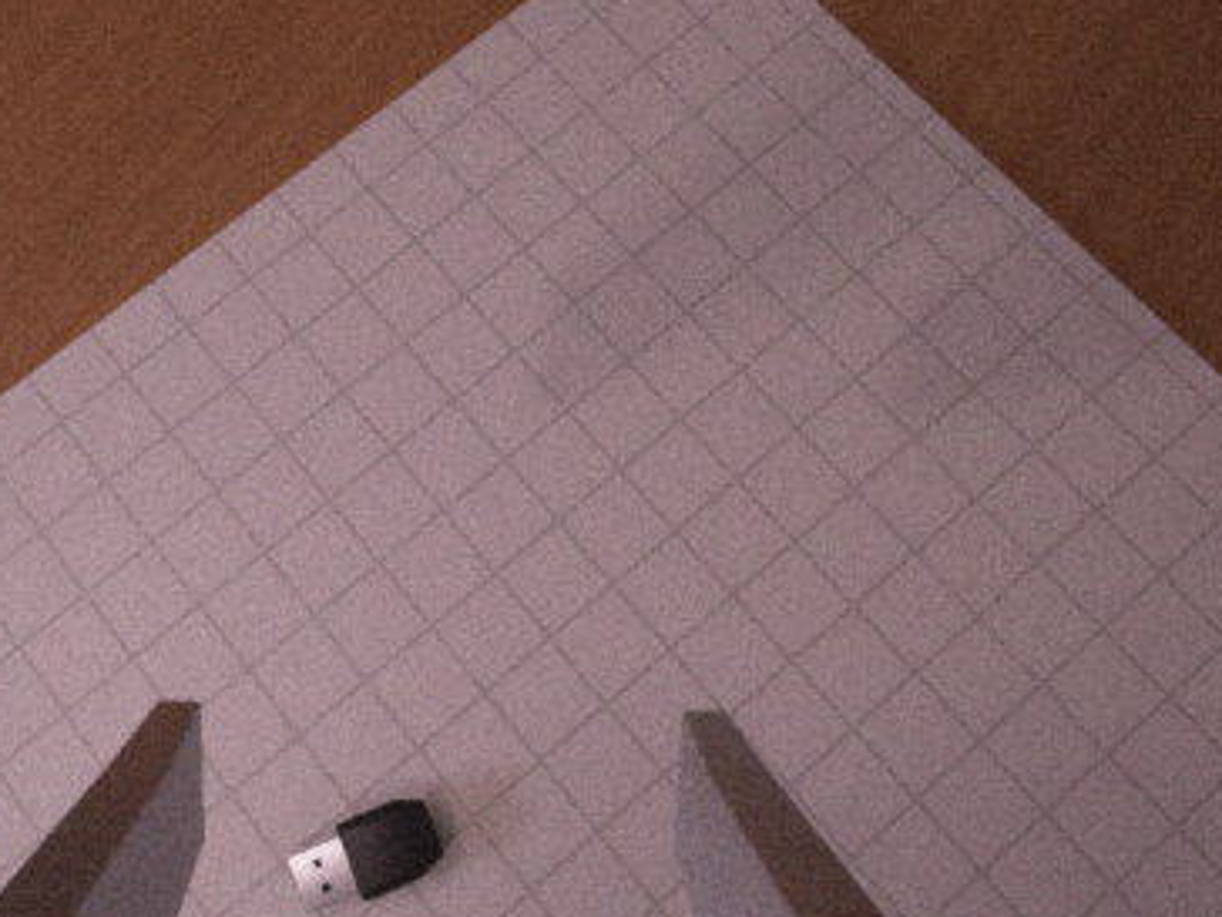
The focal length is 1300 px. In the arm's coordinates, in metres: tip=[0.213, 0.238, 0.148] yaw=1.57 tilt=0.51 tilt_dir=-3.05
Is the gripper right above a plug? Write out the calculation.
Plug: at (370, 854)
Going straight down, the gripper lands at: (470, 784)
Error right in the picture: about -0.020 m
Error up in the picture: about -0.014 m
Picture right, in the arm's axes = (cos(yaw), sin(yaw)) = (cos(1.57), sin(1.57)) = (0.001, 1.000)
Picture up, in the arm's axes = (-sin(yaw), cos(yaw)) = (-1.000, 0.001)
Move = error right * picture right + error up * picture up = -0.020 * (0.001, 1.000) + (-0.014) * (-1.000, 0.001) = (0.014, -0.020) m
New position = tip + move = (0.213, 0.238) + (0.014, -0.020) = (0.227, 0.218) m
Distance to move = sqrt(0.014^2 + (-0.020)^2) = 0.024 m
Lined up (within 0.02 m)? 0.024 >= 0.02, so no
